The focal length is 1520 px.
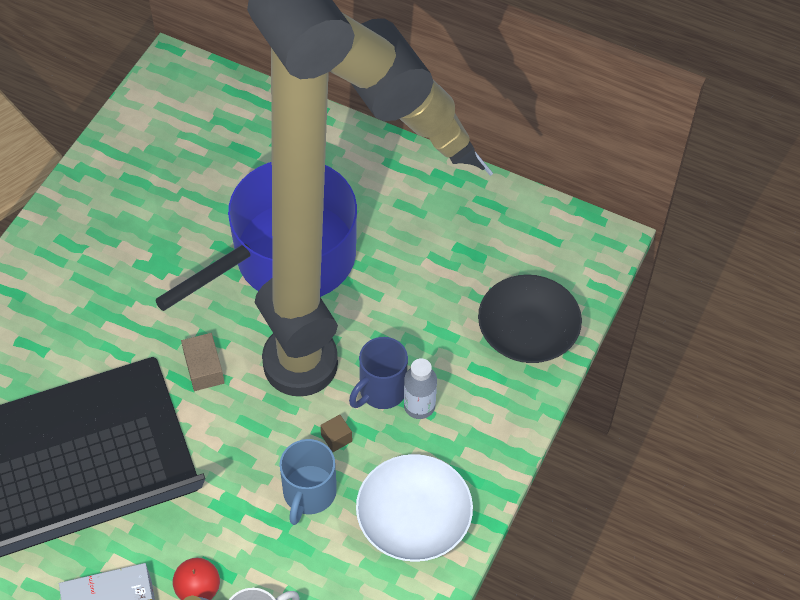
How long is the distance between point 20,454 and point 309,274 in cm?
53.3

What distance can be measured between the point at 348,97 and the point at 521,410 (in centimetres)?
64.9

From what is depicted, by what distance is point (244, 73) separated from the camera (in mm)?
2658

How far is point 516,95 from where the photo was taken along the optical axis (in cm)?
238.5

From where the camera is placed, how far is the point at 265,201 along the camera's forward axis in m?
2.48

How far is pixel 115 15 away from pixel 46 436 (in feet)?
5.57

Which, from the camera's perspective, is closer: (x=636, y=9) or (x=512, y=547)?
(x=512, y=547)

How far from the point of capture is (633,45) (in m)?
3.66

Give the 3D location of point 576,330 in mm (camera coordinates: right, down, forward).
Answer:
(272, 47, 2343)

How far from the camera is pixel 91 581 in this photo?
6.842 feet

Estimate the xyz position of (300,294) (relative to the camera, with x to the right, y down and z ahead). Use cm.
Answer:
(-13.9, -0.8, 211.9)

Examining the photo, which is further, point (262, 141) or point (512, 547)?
point (512, 547)

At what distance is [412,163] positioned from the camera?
2.56 metres

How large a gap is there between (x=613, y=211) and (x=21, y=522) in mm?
1057

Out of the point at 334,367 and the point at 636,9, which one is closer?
the point at 334,367

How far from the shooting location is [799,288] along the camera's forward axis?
3292 mm

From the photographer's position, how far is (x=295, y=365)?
2.28m
